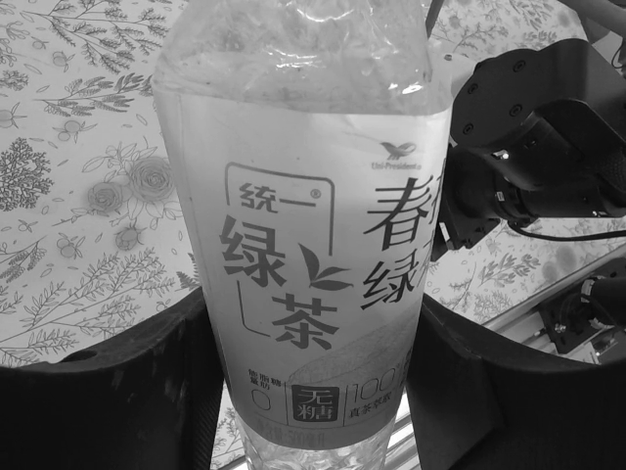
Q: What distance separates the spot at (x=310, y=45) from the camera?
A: approximately 0.066 m
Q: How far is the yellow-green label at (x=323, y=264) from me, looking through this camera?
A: approximately 0.076 m
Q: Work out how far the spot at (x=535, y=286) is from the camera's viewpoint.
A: approximately 0.495 m
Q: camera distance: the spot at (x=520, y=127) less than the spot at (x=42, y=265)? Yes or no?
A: yes
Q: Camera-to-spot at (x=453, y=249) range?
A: approximately 0.325 m
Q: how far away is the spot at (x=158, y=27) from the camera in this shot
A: approximately 0.369 m
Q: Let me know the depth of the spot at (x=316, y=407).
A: approximately 0.098 m
